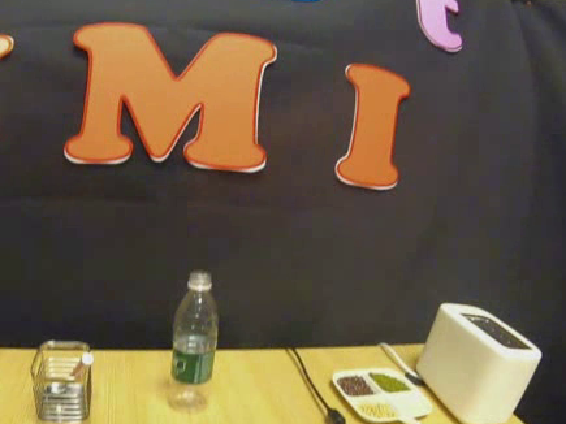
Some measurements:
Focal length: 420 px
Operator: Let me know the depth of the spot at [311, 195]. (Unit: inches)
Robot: The camera is 30.7 inches from the spot at [311, 195].
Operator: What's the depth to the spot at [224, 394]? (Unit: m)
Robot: 0.550 meters or so.
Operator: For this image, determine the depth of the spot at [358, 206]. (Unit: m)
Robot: Looks like 0.812 meters.
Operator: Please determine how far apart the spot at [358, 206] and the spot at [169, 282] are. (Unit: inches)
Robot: Looks like 15.9 inches.
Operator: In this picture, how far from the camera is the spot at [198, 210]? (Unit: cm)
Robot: Depth: 72.5 centimeters.
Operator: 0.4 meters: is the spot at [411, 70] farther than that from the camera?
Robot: yes
